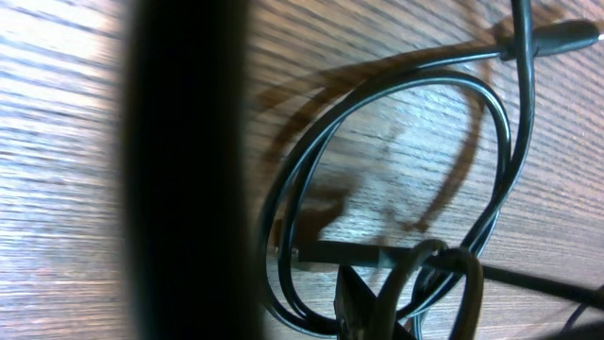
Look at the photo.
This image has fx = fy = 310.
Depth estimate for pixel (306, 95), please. around 7.4 centimeters
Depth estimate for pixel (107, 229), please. around 7.4 centimeters
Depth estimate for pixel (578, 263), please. around 17.4 centimeters
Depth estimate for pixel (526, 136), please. around 10.2 centimeters
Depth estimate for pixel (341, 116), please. around 7.7 centimeters
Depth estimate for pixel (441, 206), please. around 11.0 centimeters
